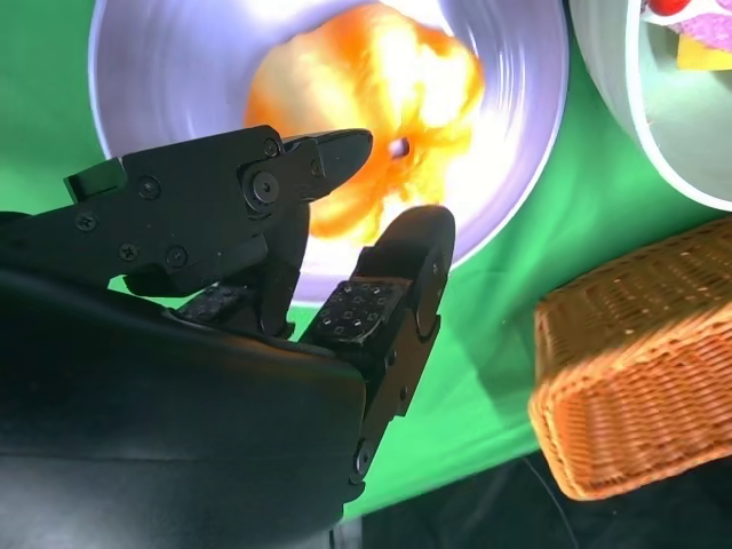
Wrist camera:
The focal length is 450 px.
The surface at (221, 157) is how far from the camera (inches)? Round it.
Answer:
approximately 4 inches
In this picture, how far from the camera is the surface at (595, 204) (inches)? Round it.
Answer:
approximately 10 inches
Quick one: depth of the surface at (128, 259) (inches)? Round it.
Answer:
approximately 4 inches
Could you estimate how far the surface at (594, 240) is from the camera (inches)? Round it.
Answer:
approximately 11 inches
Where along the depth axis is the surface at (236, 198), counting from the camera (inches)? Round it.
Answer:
approximately 4 inches
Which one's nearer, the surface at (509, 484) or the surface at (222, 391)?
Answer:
the surface at (222, 391)
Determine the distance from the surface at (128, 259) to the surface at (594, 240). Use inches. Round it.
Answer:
approximately 11 inches
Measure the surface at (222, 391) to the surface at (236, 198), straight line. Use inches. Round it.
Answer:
approximately 2 inches
